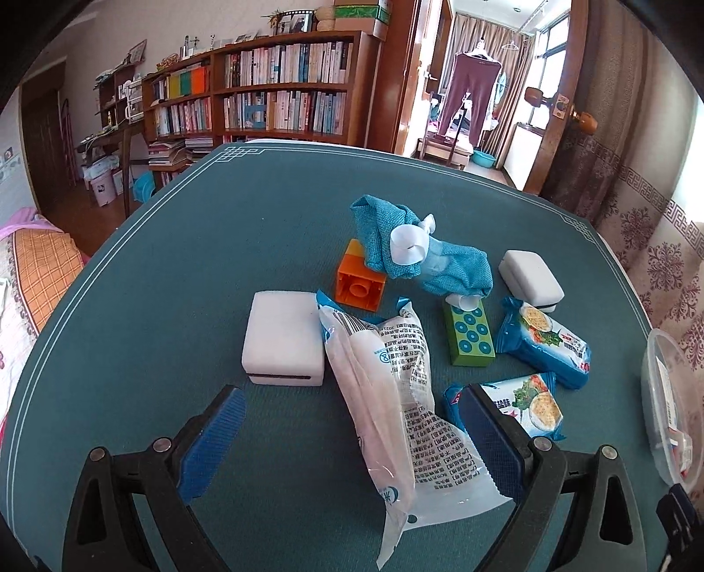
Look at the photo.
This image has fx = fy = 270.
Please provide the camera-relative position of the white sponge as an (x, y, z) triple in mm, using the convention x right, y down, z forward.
(-38, 16, 143)

